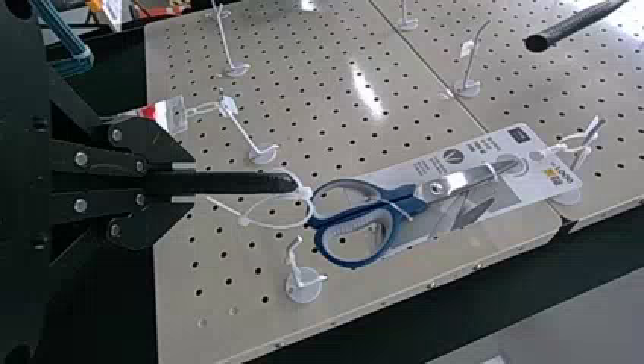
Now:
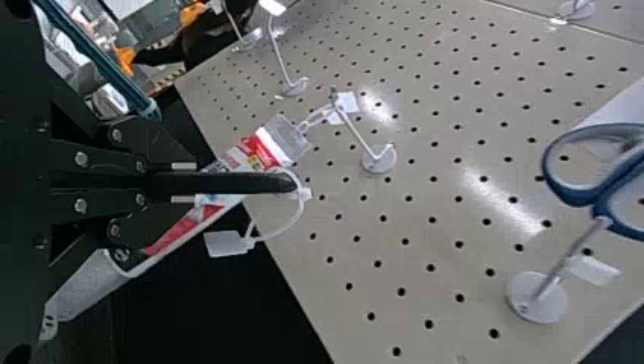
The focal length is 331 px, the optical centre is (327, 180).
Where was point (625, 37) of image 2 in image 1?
[480, 123]
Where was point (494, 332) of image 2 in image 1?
[265, 299]
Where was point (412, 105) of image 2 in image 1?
[310, 120]
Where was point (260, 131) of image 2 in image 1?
[160, 104]
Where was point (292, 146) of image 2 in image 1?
[175, 123]
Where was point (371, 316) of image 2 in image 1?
[195, 264]
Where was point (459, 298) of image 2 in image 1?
[257, 270]
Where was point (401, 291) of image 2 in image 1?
[224, 254]
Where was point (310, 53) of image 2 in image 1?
[262, 44]
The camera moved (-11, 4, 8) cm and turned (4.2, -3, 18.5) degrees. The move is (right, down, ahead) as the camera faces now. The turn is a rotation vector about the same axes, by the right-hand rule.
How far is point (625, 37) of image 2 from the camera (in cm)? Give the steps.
In image 1: (480, 123)
Lens distortion: small
Without the rotation = (480, 123) rotated by (-4.2, 3, -18.5) degrees = (476, 98)
Shift in x = 476 − 625 = -149 px
Pixels from centre = 476 − 327 = 149 px
Depth = (focal length × move right − pixels from centre × move ahead) ÷ shift = (331 × (-11) − 149 × 8) ÷ (-149) = (-3641 − 1192) ÷ (-149) = -4833 ÷ (-149) = 32.4 cm
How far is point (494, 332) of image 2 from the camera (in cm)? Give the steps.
In image 1: (265, 299)
Lens distortion: small
Without the rotation = (265, 299) rotated by (-4.2, 3, -18.5) degrees = (327, 337)
Shift in x = 327 − 494 = -167 px
Pixels from centre = 327 − 327 = 0 px
Depth = (focal length × move right − pixels from centre × move ahead) ÷ shift = (331 × (-11) − 0 × 8) ÷ (-167) = (-3641 − 0) ÷ (-167) = -3641 ÷ (-167) = 21.8 cm
